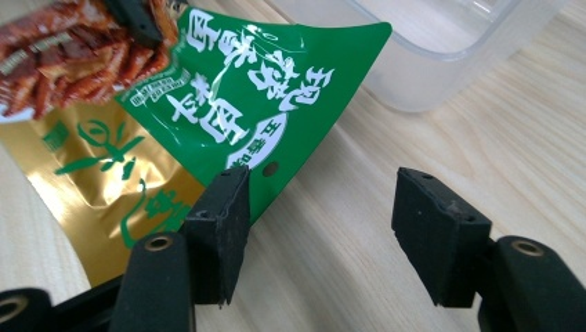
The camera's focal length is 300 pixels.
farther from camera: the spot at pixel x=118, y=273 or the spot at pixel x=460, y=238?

The spot at pixel x=118, y=273.

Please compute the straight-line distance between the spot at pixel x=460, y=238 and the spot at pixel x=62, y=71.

21.3 cm.

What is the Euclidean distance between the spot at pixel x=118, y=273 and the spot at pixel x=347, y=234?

10.3 cm.

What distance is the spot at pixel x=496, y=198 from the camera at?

15.4 cm.

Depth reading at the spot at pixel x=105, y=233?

13.7 cm.

